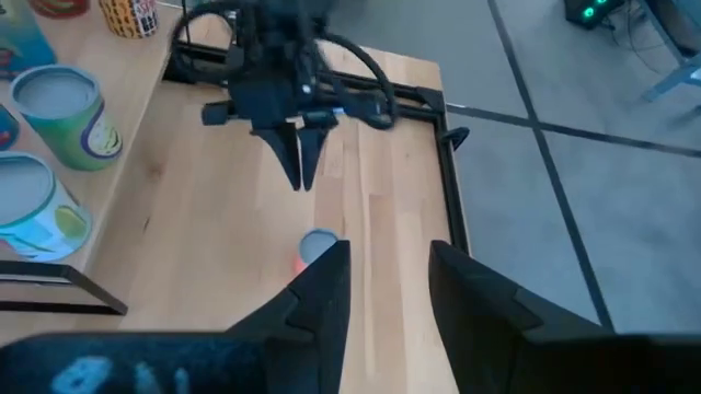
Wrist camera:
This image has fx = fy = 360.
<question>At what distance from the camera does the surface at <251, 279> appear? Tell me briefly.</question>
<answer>19.8 inches from the camera.</answer>
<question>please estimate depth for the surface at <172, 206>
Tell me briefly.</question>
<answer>Roughly 20.6 inches from the viewpoint.</answer>
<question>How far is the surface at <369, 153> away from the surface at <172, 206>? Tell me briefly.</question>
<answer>~13.6 inches</answer>
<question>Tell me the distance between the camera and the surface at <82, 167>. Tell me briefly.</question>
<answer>Estimated at 14.1 inches.</answer>
